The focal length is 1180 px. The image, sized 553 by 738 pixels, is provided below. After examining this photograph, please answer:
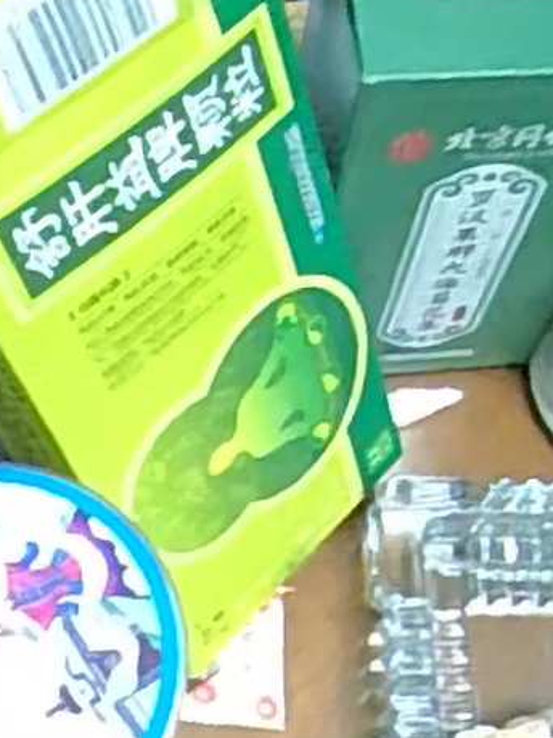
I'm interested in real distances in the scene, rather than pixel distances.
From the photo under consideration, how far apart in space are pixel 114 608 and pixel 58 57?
13.0 centimetres

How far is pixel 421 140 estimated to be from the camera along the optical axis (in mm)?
335

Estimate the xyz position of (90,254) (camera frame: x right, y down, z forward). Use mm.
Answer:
(-46, -28, 290)

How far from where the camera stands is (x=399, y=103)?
0.321 metres

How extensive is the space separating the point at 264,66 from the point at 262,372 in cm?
9.1

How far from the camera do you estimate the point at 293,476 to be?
1.252 ft

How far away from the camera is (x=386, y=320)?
1.379ft

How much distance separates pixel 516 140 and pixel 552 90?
0.020 m

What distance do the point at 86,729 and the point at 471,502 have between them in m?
0.184

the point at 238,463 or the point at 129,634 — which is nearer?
the point at 129,634

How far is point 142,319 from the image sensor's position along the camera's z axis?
1.017 ft

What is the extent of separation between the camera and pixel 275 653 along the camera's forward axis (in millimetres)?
399

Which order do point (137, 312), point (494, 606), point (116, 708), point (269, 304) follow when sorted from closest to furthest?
1. point (116, 708)
2. point (137, 312)
3. point (269, 304)
4. point (494, 606)

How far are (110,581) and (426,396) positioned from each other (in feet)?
0.654

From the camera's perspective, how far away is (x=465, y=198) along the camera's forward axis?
360mm

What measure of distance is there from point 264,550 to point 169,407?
0.261 feet

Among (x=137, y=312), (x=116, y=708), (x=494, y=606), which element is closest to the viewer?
(x=116, y=708)

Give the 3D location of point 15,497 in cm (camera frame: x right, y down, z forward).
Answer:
(-6.5, 3.2, 29.1)

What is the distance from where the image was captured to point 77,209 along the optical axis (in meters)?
0.283

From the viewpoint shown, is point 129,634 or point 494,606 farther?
point 494,606

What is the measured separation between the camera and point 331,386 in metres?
0.382

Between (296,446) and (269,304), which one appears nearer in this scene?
(269,304)

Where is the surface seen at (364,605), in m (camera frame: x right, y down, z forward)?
(0.032, 0.086, 0.429)
